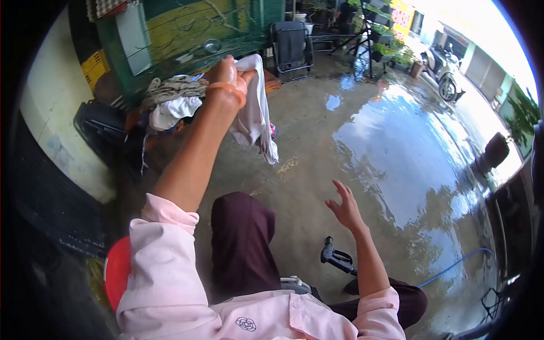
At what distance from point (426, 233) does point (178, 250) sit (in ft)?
4.54

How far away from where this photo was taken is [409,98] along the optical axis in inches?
64.63

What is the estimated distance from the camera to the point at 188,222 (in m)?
0.23

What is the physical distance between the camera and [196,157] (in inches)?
9.09

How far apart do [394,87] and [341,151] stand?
159.0 centimetres

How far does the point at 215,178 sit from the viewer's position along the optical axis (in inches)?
38.10

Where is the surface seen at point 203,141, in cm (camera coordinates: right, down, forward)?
(-11.1, -3.6, 23.2)

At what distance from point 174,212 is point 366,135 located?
1.71 metres

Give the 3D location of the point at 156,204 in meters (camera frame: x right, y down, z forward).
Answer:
(-0.173, 0.053, 0.193)

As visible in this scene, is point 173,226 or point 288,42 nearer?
point 173,226

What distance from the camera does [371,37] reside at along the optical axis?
1.42 meters

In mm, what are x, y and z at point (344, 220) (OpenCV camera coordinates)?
(159, 135, 401)

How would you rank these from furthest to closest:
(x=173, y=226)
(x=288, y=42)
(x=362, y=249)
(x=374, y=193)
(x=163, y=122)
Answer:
(x=288, y=42) > (x=374, y=193) > (x=163, y=122) > (x=362, y=249) > (x=173, y=226)

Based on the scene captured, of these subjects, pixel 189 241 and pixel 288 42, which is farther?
pixel 288 42

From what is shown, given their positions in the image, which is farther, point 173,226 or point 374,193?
point 374,193

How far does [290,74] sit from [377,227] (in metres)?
1.57

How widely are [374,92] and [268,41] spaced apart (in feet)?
4.31

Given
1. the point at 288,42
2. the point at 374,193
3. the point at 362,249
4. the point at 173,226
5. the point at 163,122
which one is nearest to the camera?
the point at 173,226

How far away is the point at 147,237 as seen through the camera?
0.16m

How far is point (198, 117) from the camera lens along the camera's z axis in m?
0.23

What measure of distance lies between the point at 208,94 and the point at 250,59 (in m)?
0.12

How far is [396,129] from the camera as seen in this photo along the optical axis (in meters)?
1.34

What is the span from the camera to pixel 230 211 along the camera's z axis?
37.3cm
